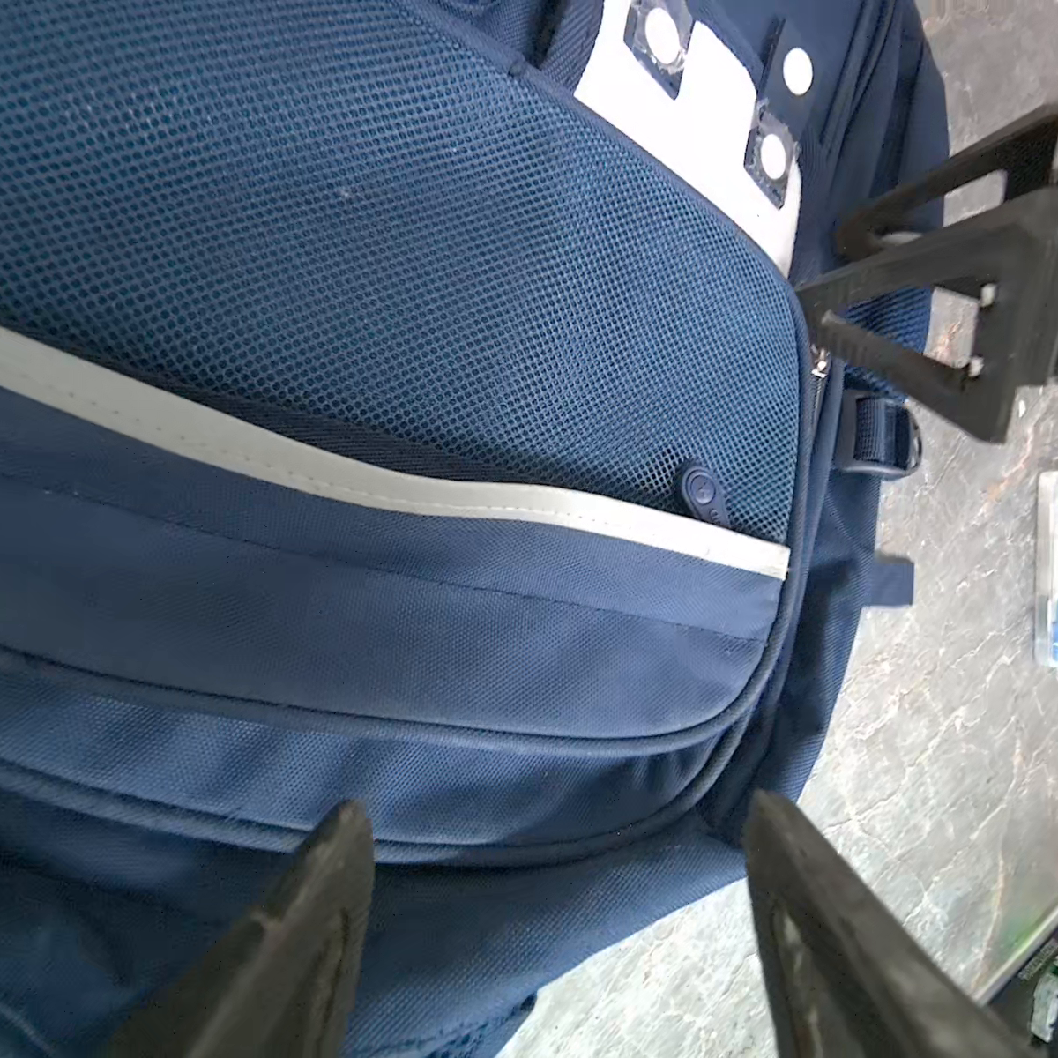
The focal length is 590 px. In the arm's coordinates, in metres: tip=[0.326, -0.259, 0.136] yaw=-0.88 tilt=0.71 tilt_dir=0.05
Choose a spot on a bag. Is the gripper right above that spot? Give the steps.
Bag: pixel (249, 346)
Where the gripper would land: (449, 750)
Error right in the picture: about -0.046 m
Error up in the picture: about 0.086 m
Picture right, in the arm's axes = (cos(yaw), sin(yaw)) = (cos(-0.88), sin(-0.88)) = (0.637, -0.771)
Picture up, in the arm's axes = (-sin(yaw), cos(yaw)) = (0.771, 0.637)
Move = error right * picture right + error up * picture up = -0.046 * (0.637, -0.771) + 0.086 * (0.771, 0.637) = (0.037, 0.090) m
New position = tip + move = (0.326, -0.259) + (0.037, 0.090) = (0.363, -0.169) m
Length of the move = sqrt(0.037^2 + 0.090^2) = 0.097 m
Lined up (within 0.02 m)? 0.097 >= 0.02, so no
